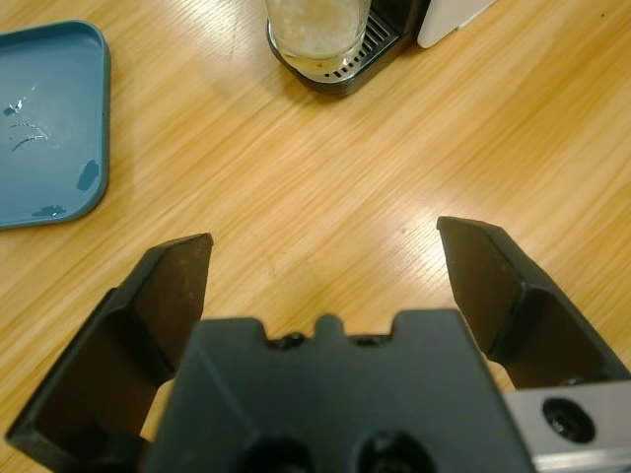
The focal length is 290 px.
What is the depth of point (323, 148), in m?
0.230
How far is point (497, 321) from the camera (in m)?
0.081
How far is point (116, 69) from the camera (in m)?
0.236
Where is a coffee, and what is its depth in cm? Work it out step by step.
Location: (320, 66)
Edge pixels: (274, 36), (362, 36)
Apparent size = 362 - 274 = 88 px
Physical size: about 5.9 cm
Depth = focal length * physical size / apparent size = 290 * 5.9 / 88 = 19.4 cm
